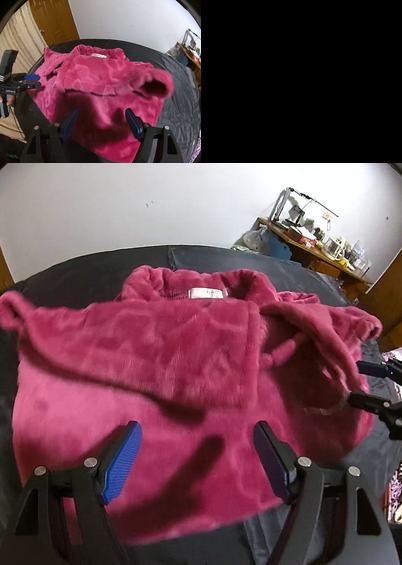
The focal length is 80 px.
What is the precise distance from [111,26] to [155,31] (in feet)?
2.684

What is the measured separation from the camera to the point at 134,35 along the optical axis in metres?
1.130

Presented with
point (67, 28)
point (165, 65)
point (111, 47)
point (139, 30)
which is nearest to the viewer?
point (165, 65)

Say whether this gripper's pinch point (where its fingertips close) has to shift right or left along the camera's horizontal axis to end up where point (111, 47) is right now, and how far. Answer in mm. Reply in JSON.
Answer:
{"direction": "right", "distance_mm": 60}

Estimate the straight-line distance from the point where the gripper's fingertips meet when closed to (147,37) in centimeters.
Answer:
155.9

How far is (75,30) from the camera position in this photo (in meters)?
1.428

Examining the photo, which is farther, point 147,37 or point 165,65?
point 147,37

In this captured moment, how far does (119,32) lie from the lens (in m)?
1.192

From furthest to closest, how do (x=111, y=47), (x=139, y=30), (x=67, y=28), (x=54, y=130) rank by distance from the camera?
(x=67, y=28)
(x=139, y=30)
(x=111, y=47)
(x=54, y=130)

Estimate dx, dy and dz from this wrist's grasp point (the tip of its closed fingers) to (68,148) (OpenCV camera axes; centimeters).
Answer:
(-9.7, 14.2, 3.2)

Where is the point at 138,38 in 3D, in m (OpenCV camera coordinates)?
(0.712, -0.925, 1.133)

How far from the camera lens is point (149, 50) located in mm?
357

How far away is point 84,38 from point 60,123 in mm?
2006

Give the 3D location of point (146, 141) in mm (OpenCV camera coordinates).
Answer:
(41, 48, 49)

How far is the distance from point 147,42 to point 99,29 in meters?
0.993

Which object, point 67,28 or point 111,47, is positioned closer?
point 111,47

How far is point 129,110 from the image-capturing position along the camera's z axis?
0.332 feet

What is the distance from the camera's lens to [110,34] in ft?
4.263

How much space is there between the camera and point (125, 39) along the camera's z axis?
4.214 feet

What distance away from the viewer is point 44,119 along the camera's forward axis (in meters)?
0.216

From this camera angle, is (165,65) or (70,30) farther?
(70,30)

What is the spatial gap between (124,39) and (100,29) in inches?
21.23

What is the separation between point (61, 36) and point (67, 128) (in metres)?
1.777

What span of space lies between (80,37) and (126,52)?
1.784 metres

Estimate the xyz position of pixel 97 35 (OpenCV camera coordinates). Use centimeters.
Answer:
(-6.1, -113.9, 141.6)

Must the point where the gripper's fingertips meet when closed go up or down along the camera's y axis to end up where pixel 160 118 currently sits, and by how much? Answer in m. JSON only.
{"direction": "down", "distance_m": 0.065}

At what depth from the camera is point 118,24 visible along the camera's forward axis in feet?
3.472
